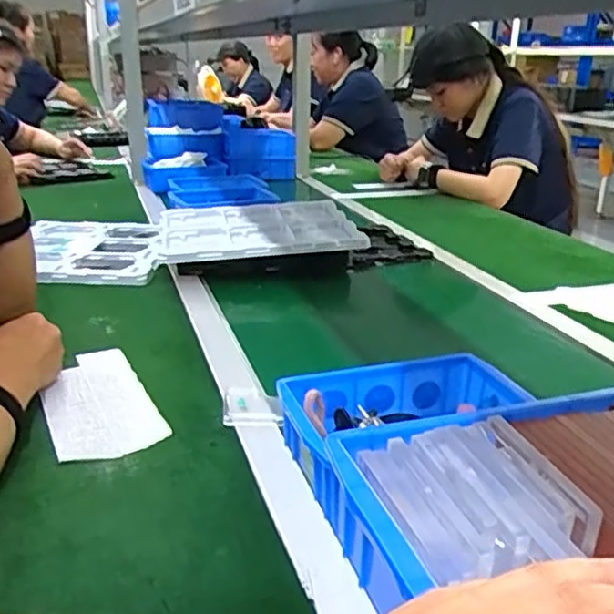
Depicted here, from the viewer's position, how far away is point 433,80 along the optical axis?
68.52 inches

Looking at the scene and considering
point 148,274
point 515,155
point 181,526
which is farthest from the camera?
point 515,155

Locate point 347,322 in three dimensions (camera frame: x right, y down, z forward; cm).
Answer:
(6.5, 2.4, 104.2)

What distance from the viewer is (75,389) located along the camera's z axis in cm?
68.3

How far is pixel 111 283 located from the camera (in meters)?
1.029

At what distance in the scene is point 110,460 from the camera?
56.3cm

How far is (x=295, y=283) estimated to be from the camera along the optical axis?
1078mm

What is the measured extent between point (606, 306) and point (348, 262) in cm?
39.1

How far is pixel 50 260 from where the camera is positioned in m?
1.109

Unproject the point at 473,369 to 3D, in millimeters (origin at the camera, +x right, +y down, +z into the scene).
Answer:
(157, 59, 616)

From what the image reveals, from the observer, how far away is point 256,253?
39.75 inches

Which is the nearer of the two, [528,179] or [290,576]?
[290,576]

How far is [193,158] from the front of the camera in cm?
182.6

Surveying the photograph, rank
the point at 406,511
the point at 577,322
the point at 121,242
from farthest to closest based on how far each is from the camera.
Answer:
the point at 121,242 → the point at 577,322 → the point at 406,511

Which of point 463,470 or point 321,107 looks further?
point 321,107

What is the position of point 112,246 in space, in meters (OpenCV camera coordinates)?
(-0.347, -0.108, 1.164)

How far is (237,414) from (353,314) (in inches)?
17.78

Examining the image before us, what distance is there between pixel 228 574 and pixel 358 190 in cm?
146.0

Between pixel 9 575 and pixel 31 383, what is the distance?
0.813ft

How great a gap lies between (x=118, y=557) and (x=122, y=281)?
635mm

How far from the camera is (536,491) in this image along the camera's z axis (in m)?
0.403

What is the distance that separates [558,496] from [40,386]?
1.656 feet

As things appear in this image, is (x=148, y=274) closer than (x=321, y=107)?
Yes
